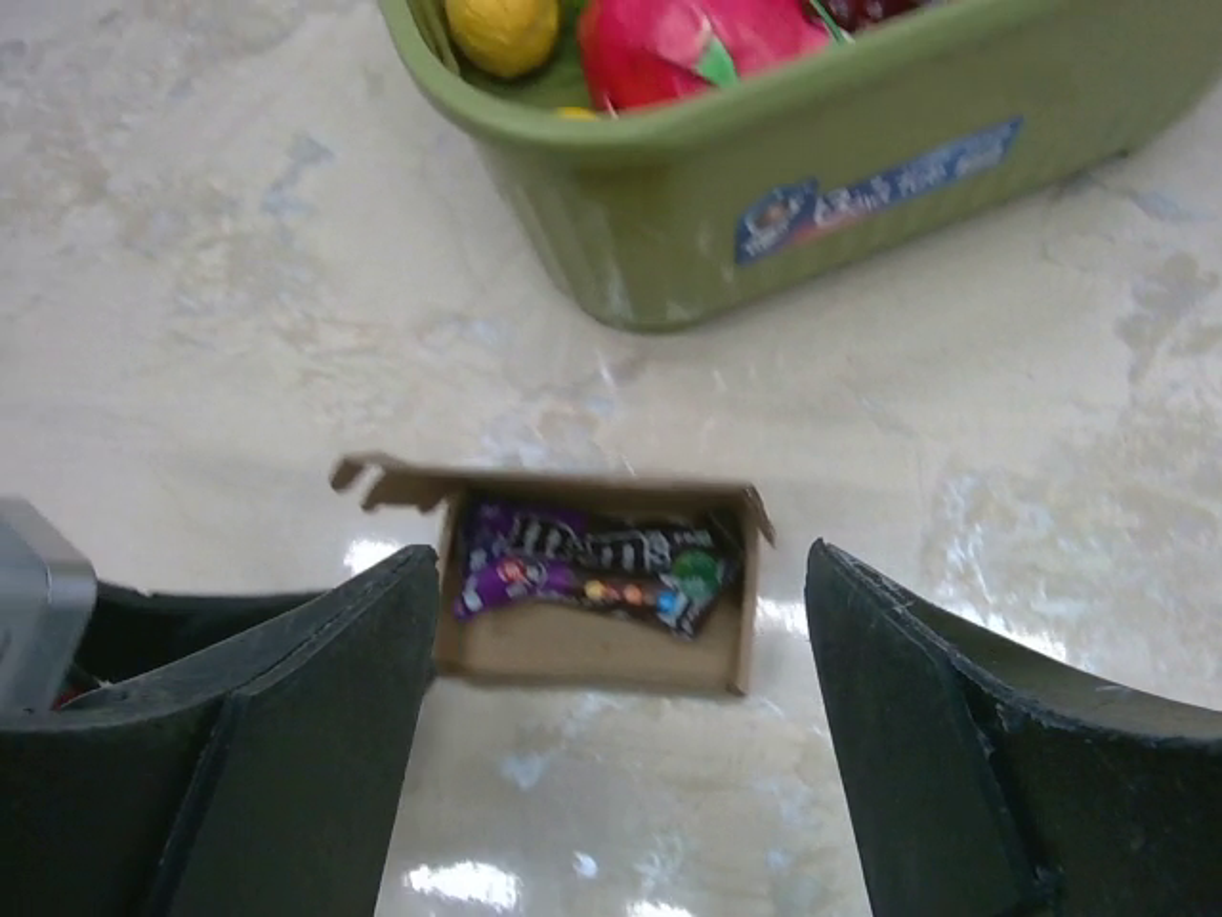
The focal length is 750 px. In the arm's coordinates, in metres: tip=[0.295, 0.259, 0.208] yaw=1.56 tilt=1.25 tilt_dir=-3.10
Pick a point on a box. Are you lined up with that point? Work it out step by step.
Box: at (531, 640)
Where the gripper would land if lowered vertically: (690, 669)
Offset right in the image ≈ -0.070 m
Offset up in the image ≈ 0.013 m
Image right, in the arm's axes = (cos(yaw), sin(yaw)) = (cos(1.56), sin(1.56)) = (0.011, 1.000)
Image up, in the arm's axes = (-sin(yaw), cos(yaw)) = (-1.000, 0.011)
Move = offset right · image right + offset up · image up = -0.070 · (0.011, 1.000) + 0.013 · (-1.000, 0.011) = (-0.014, -0.070) m
Goal = tip + move = (0.295, 0.259) + (-0.014, -0.070) = (0.281, 0.189) m
Length of the move = √((-0.014)² + (-0.070)²) = 0.071 m
Lined up (within 0.02 m)? 0.071 ≥ 0.02, so no
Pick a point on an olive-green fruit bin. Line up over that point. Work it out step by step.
Olive-green fruit bin: at (669, 214)
Where the gripper would land if lowered vertically: (690, 669)
Offset right in the image ≈ 0.007 m (as if seen from straight overhead; perspective puts the point's pixel left of the landing spot)
Offset up in the image ≈ 0.138 m
Image right, in the arm's axes = (cos(yaw), sin(yaw)) = (cos(1.56), sin(1.56)) = (0.011, 1.000)
Image up, in the arm's axes = (-sin(yaw), cos(yaw)) = (-1.000, 0.011)
Move = offset right · image right + offset up · image up = 0.007 · (0.011, 1.000) + 0.138 · (-1.000, 0.011) = (-0.138, 0.009) m
Goal = tip + move = (0.295, 0.259) + (-0.138, 0.009) = (0.157, 0.268) m
Length of the move = √((-0.138)² + 0.009²) = 0.138 m
Lined up already (within 0.02 m)? 0.138 ≥ 0.02, so no
